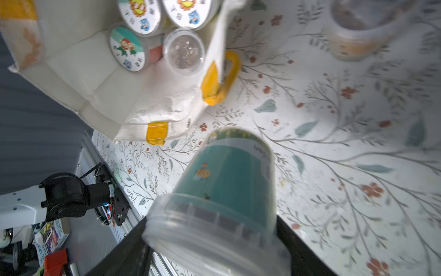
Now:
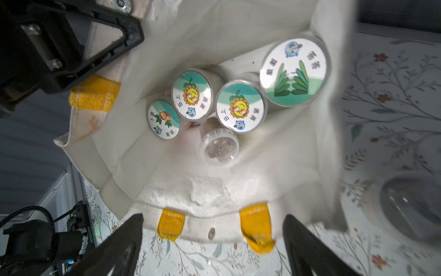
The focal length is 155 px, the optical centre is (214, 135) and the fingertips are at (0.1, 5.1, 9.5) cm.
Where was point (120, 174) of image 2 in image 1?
[100, 104]
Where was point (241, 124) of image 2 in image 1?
[194, 16]
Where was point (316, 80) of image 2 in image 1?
out of view
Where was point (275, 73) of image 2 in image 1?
out of view
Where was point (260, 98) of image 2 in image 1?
out of view
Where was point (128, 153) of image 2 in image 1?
[102, 87]
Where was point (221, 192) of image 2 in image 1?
[194, 93]
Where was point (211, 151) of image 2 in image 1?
[178, 60]
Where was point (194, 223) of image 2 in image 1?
[177, 125]
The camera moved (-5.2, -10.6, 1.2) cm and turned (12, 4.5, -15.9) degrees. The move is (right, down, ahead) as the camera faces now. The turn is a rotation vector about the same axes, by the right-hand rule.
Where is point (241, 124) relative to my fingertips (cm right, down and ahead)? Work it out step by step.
Match in image 1: (194, 16)
Lens distortion: small, but non-square pixels can throw off triangulation
Depth by eye ≈ 25.4 cm
Right of the camera = (x − centre x) × depth / focal length = (241 − 214) × 25.4 / 155 = 4.4 cm
Down from the camera = (y − centre y) × depth / focal length = (124 − 135) × 25.4 / 155 = -1.8 cm
From the fingertips = (right, down, depth) − fingertips = (4.4, -1.8, 25.4) − (0.1, 5.1, 9.5) = (4.3, -6.9, 15.9) cm
Would closing now pinch that exact spot? no
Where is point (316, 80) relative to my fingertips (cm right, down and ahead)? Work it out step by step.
Match in image 1: out of view, so can't triangulate
Depth by eye ≈ 19.1 cm
Right of the camera ≈ 12.6 cm
Down from the camera ≈ -6.3 cm
From the fingertips = (right, down, depth) − fingertips = (12.6, -6.3, 19.1) − (0.1, 5.1, 9.5) = (12.5, -11.4, 9.6) cm
Would closing now pinch that exact spot? no
